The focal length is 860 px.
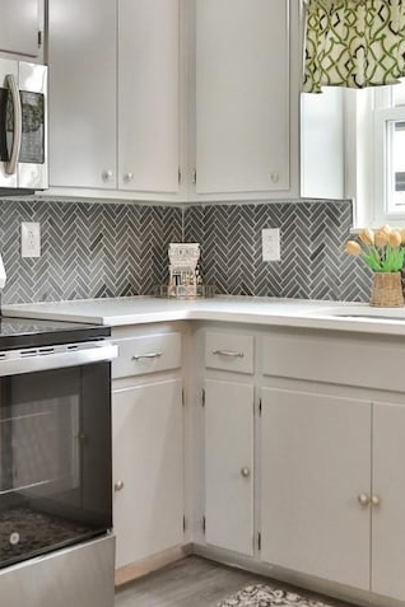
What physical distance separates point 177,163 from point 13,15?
93cm

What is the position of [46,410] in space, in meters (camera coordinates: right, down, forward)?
(-0.46, 0.31, 2.53)

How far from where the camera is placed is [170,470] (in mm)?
3006

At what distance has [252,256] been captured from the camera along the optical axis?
362 centimetres

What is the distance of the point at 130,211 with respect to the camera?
360 centimetres

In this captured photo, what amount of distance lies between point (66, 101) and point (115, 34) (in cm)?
36

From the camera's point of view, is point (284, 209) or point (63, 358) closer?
point (63, 358)

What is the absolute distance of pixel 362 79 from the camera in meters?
3.04

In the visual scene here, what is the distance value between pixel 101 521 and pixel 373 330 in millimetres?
1023

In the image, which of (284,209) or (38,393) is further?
(284,209)

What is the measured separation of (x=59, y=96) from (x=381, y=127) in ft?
4.13

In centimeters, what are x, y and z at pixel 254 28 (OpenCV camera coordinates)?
(20, -104, 321)

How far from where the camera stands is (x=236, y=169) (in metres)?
3.29

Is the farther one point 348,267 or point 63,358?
point 348,267

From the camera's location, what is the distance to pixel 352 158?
3.31 metres

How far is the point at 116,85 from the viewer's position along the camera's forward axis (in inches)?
123

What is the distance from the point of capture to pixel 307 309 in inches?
121

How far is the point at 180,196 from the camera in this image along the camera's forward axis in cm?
343

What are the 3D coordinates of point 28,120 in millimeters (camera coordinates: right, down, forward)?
(-553, -584, 2705)

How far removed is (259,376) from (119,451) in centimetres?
52

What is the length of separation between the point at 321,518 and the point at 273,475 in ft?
0.70
